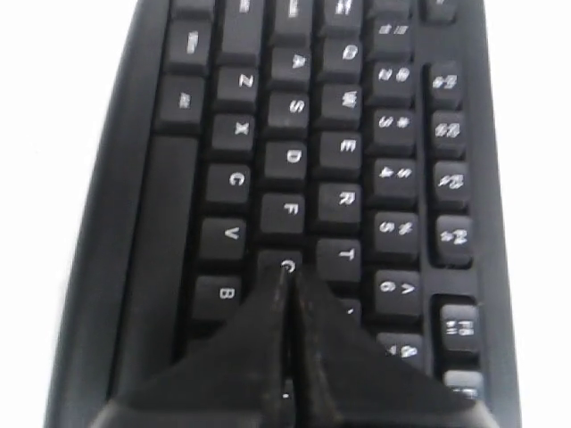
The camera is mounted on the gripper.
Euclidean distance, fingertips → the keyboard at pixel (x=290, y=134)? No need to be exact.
approx 7 centimetres
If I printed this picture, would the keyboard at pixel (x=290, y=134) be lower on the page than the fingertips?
no
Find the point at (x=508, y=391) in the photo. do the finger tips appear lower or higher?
higher
